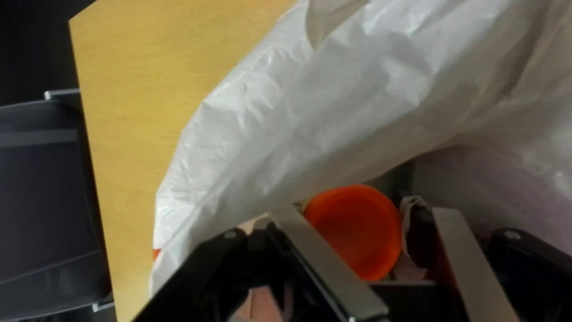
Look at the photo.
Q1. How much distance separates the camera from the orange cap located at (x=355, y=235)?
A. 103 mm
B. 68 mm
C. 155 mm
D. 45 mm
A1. C

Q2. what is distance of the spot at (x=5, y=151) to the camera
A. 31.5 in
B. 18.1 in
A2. A

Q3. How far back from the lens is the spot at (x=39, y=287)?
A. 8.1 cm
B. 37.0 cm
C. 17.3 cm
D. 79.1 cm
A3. D

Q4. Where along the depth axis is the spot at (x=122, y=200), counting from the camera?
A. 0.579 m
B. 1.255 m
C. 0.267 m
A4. A

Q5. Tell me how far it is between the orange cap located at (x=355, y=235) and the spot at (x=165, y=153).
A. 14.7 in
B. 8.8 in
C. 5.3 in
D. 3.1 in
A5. A

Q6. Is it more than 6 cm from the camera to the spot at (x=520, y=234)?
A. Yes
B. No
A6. A

